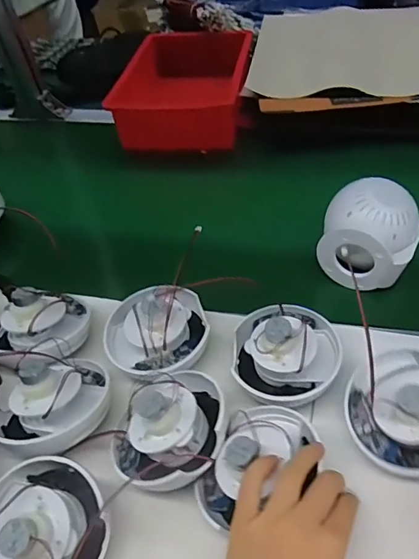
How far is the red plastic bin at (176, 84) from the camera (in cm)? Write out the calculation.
Edges: (102, 103), (240, 103)
Actual span ≈ 23.8 cm
Span in the image = 240 - 102 = 138 px
Focal length ≈ 480 px
Distance = focal length * actual span / span in the image = 480 * 23.8 / 138 = 82.8 cm
